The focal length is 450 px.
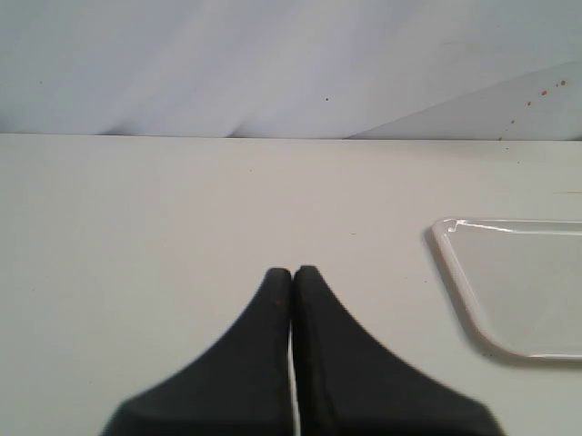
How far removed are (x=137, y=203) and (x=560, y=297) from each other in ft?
1.564

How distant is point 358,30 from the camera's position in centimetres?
64.9

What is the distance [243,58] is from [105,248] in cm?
34.3

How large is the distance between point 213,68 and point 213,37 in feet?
0.149

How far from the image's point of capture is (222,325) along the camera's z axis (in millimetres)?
386

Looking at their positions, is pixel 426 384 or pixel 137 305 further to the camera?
pixel 137 305

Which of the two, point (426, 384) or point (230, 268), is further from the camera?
point (230, 268)

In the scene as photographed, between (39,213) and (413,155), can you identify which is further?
(413,155)

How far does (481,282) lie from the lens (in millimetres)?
443

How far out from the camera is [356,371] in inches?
2.75

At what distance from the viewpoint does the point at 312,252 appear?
0.477m

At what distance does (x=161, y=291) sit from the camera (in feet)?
1.395

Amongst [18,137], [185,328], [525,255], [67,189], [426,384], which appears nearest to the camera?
[426,384]

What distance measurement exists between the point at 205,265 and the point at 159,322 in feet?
0.270

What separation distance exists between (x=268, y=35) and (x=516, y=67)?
0.379 m

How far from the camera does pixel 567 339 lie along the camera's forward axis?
38.2 centimetres

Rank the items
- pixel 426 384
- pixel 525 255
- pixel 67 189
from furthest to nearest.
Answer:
1. pixel 67 189
2. pixel 525 255
3. pixel 426 384

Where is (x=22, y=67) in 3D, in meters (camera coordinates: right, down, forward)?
(-0.396, -0.193, 0.670)

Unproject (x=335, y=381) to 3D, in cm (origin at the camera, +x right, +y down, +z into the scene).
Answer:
(0.7, 2.7, 6.7)

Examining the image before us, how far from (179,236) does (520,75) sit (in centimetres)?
56.3

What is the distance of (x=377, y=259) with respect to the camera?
46.6cm

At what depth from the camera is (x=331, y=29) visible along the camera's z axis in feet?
2.124

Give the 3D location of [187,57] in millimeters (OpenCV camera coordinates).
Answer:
(-150, -207, 663)
